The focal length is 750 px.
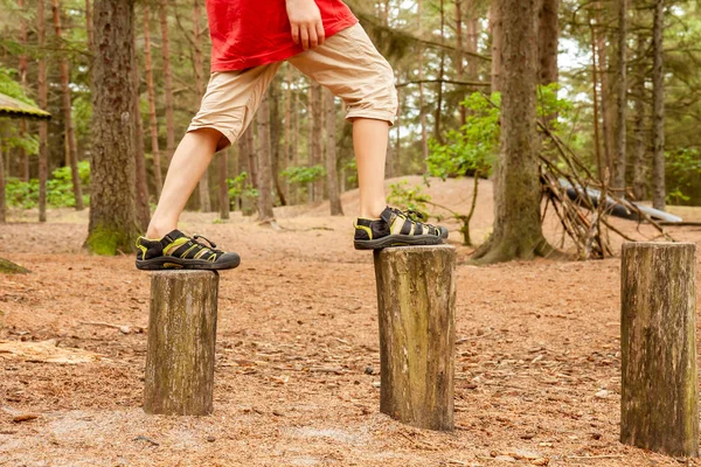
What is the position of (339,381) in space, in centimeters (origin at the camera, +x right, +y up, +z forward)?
(-6, -82, 419)

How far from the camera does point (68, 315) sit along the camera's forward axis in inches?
213

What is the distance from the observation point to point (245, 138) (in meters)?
22.5

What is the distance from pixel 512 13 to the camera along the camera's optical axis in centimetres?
935

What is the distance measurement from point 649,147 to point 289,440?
26.1 metres

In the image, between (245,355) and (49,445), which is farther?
(245,355)

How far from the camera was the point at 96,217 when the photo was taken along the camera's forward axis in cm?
957

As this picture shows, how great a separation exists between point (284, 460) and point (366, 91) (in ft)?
4.98

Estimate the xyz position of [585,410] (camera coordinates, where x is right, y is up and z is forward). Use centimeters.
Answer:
(118, -89, 378)

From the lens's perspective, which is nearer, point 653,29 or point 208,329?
point 208,329

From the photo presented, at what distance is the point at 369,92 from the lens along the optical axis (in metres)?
3.14

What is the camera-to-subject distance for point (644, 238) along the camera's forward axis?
12828mm

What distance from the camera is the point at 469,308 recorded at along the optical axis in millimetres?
6719

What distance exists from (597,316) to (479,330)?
3.69 feet

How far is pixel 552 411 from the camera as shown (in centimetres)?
372

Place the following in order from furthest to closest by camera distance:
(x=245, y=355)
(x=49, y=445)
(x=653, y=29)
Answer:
(x=653, y=29) > (x=245, y=355) > (x=49, y=445)

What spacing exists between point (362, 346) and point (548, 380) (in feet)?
4.50

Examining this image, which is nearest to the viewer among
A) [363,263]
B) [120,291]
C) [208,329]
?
[208,329]

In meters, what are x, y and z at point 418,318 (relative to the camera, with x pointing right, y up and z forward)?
(0.27, -0.34, 3.00)

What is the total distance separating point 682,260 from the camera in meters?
2.96

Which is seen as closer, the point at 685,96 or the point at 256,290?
the point at 256,290

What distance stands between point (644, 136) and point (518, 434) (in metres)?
22.2

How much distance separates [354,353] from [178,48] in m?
24.1
